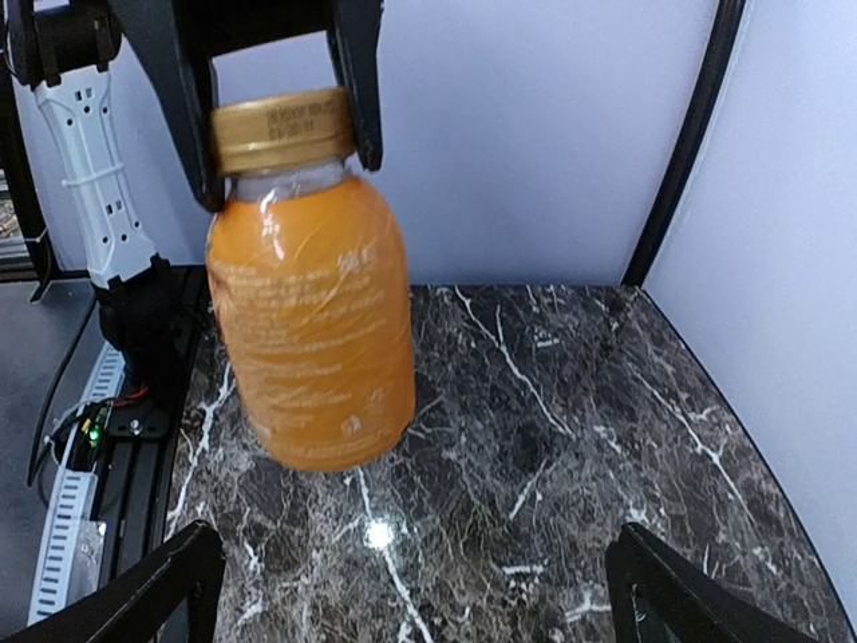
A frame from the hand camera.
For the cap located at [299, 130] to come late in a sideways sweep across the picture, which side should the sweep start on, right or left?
right

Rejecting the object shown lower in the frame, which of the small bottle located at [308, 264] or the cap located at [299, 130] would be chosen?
the cap

